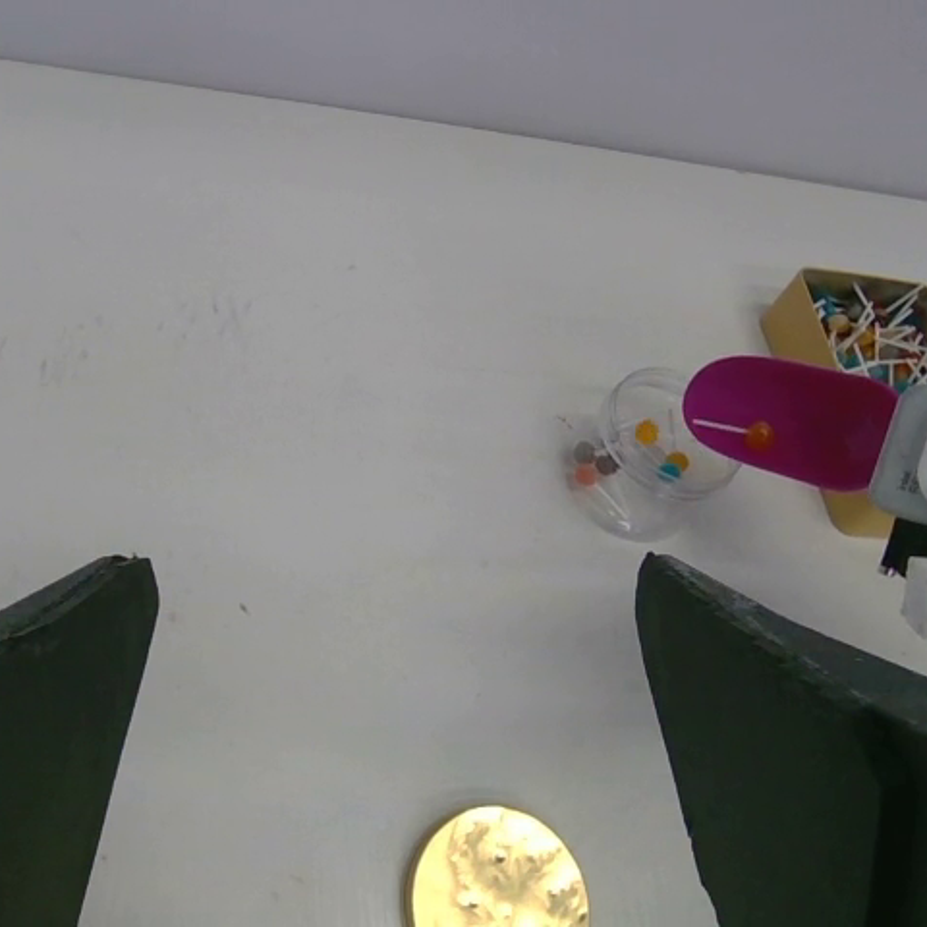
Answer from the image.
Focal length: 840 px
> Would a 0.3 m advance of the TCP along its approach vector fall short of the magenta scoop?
no
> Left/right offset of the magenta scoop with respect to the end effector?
It comes to 0.202 m right.
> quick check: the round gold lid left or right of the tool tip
For the round gold lid, it's right.
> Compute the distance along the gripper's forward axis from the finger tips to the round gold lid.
About 0.021 m along the axis.
